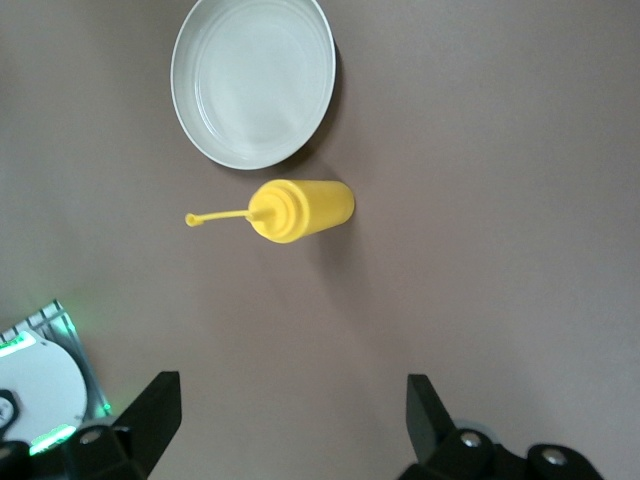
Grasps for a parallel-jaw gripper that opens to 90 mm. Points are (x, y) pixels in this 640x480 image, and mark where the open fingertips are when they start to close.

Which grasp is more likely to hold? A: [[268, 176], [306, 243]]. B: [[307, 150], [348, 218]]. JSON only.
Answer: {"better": "A", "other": "misses"}

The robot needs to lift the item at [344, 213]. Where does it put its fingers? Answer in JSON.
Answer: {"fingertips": [[282, 165], [294, 254]]}

